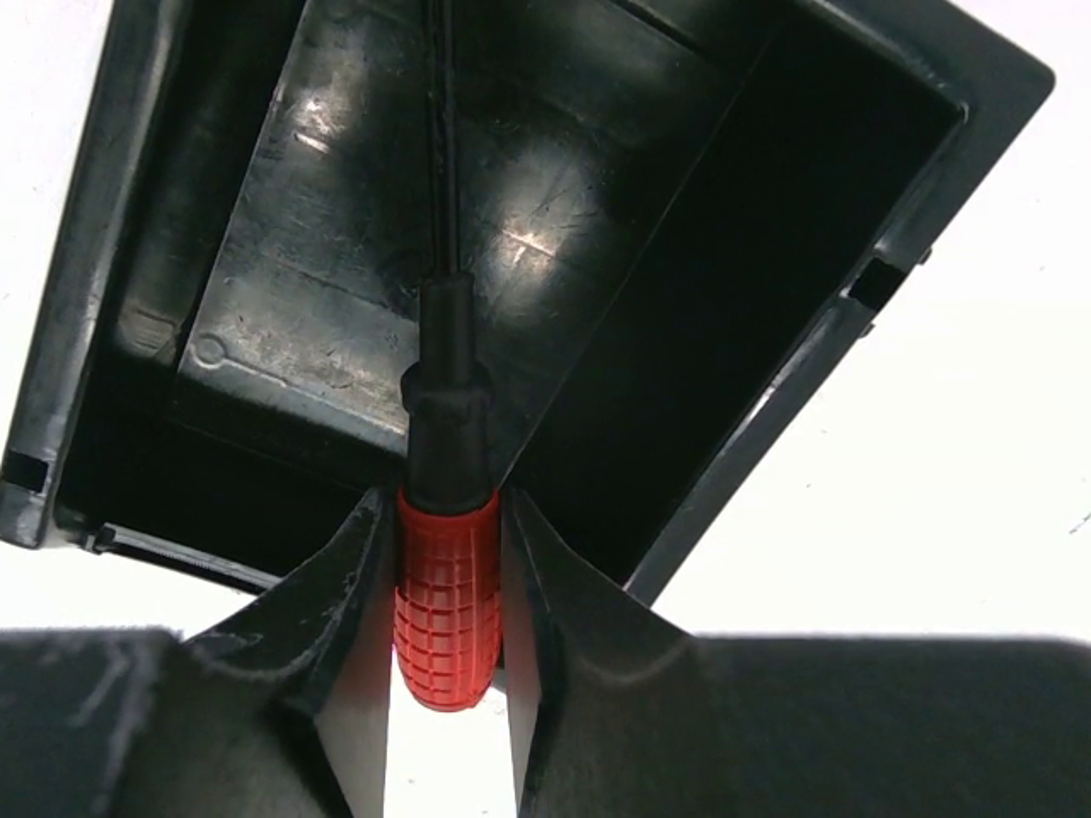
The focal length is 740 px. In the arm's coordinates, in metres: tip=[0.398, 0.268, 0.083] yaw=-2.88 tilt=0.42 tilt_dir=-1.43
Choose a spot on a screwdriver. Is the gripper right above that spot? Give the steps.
Screwdriver: pixel (449, 597)
Going straight down, the gripper lands at: (451, 503)
Offset right in the picture ≈ -0.002 m
Offset up in the picture ≈ -0.006 m
Picture right, in the arm's axes = (cos(yaw), sin(yaw)) = (cos(-2.88), sin(-2.88)) = (-0.966, -0.259)
Picture up, in the arm's axes = (-sin(yaw), cos(yaw)) = (0.259, -0.966)
Move = offset right · picture right + offset up · picture up = -0.002 · (-0.966, -0.259) + (-0.006) · (0.259, -0.966) = (0.000, 0.006) m
New position = tip + move = (0.398, 0.268) + (0.000, 0.006) = (0.398, 0.274) m
Distance to move = √(0.000² + 0.006²) = 0.006 m
Lined up (within 0.02 m)? 0.006 < 0.02, so yes
